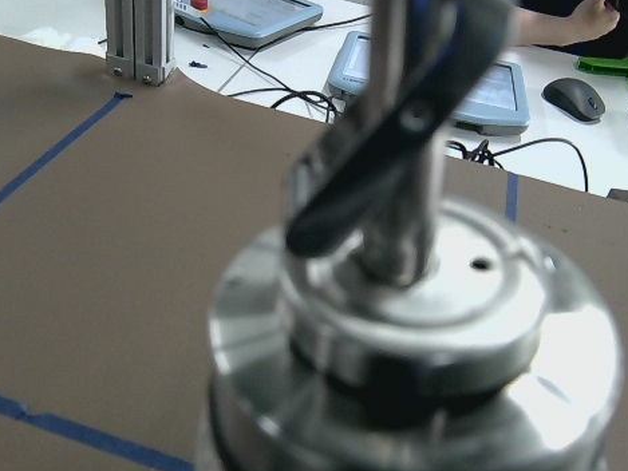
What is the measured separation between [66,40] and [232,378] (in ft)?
2.946

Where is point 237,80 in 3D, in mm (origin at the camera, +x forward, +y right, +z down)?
(911, -114, -230)

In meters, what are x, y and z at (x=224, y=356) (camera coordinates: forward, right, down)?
(0.183, -0.026, 0.035)

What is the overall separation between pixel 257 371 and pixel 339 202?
0.058m

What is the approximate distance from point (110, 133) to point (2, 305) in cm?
22.2

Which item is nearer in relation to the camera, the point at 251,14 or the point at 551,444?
the point at 551,444

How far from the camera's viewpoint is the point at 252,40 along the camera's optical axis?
0.990 metres

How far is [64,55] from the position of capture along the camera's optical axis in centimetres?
67.6

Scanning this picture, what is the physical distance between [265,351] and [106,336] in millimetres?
248

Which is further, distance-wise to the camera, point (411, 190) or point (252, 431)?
point (252, 431)

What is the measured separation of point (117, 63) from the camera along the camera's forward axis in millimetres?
640

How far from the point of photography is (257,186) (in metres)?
0.547

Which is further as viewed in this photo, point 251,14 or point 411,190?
point 251,14

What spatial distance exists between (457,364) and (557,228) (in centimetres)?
45.0

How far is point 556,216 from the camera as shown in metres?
0.581

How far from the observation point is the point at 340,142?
0.149 meters

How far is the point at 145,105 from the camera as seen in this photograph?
621mm

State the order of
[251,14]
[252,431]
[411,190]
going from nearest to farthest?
[411,190]
[252,431]
[251,14]

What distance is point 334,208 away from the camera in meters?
0.154

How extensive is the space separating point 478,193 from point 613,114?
568mm

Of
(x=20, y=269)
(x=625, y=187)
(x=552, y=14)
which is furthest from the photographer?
(x=552, y=14)

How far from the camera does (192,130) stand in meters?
0.598

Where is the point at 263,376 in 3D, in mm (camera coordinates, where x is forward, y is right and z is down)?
(178, -14, 40)
